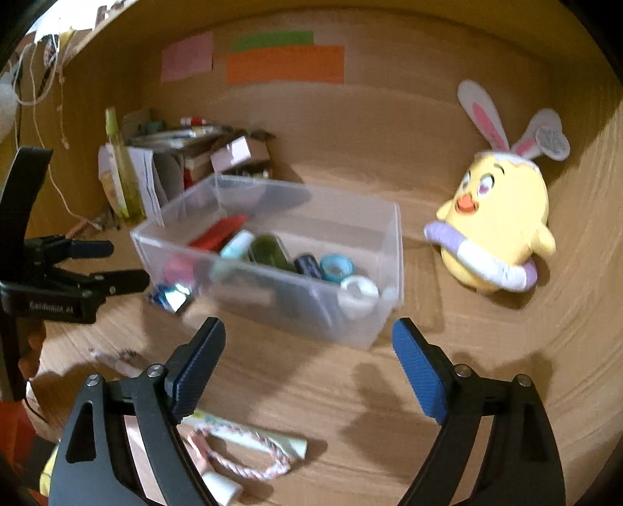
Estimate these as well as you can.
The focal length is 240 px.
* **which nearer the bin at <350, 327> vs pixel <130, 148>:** The bin at <350, 327>.
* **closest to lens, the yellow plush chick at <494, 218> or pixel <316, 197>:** The yellow plush chick at <494, 218>.
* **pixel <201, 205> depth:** 0.300 meters.
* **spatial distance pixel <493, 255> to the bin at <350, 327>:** 0.167 meters.
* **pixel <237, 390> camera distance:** 0.169 meters.
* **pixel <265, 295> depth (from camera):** 0.192 meters.
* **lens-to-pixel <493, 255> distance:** 0.192 meters.
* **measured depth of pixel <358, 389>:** 0.174 meters.
